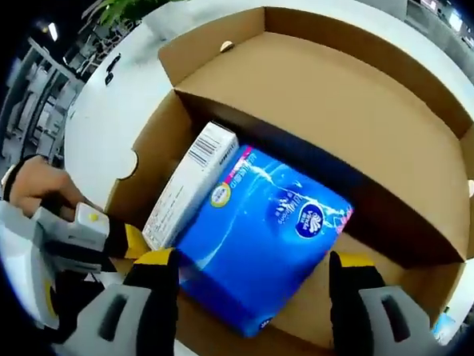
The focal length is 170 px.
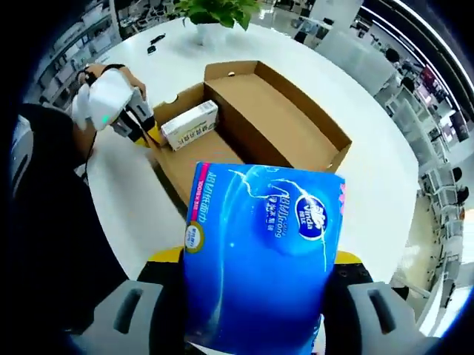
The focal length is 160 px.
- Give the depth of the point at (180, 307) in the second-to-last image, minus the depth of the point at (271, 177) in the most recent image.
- 2.7 centimetres.
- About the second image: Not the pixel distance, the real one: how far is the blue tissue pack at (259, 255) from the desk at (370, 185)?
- 44.7 centimetres.
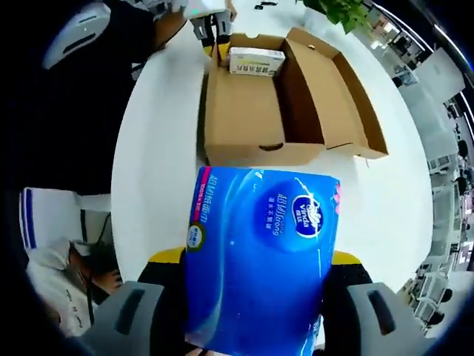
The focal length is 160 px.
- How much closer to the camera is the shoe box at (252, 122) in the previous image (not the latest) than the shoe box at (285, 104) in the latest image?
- 4.0 centimetres.
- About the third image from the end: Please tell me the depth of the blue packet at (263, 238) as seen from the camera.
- 10.8 centimetres.
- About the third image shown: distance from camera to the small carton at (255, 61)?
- 26.1 centimetres.
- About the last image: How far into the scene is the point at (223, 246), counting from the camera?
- 7.1 centimetres.
